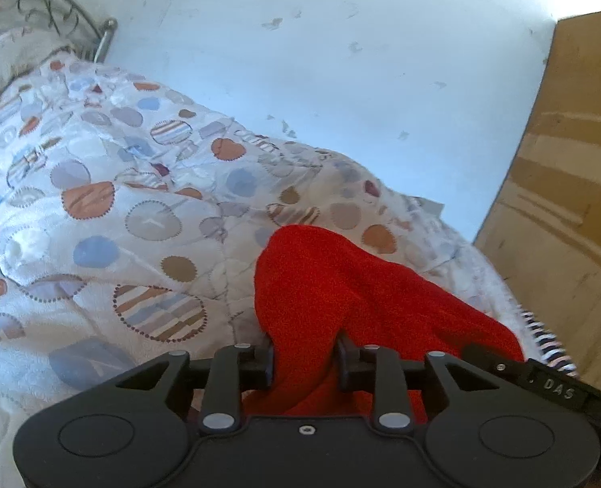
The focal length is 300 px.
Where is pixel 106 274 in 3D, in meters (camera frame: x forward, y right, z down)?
(0.230, -0.176, 0.024)

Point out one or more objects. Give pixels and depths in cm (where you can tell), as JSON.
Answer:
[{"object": "quilt", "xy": [143, 226], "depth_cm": 30.8}, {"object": "wooden wardrobe", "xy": [564, 186]}, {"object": "black-and-white striped cloth", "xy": [545, 342], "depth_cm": 53.8}, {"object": "red garment", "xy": [344, 290]}]

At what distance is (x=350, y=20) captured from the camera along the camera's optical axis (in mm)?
1119

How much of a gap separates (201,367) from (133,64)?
5.749ft

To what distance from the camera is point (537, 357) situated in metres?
0.405

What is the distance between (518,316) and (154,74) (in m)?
1.776

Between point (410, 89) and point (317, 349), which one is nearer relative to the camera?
point (317, 349)

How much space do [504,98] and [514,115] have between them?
0.110 metres

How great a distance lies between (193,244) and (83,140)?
0.248m

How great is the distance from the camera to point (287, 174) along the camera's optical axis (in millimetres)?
512

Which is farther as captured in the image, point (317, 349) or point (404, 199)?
point (404, 199)

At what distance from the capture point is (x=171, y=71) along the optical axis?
4.077 feet

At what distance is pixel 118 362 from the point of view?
16.0 cm

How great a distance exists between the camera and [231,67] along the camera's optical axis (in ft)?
4.050

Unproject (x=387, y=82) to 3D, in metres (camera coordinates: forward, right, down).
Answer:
(1.221, 0.399, -0.762)

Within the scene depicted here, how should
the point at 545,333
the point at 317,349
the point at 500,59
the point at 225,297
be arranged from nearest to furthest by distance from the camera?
1. the point at 317,349
2. the point at 225,297
3. the point at 545,333
4. the point at 500,59

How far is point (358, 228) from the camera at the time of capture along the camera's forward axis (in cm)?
48.8

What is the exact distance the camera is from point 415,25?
109.4 centimetres
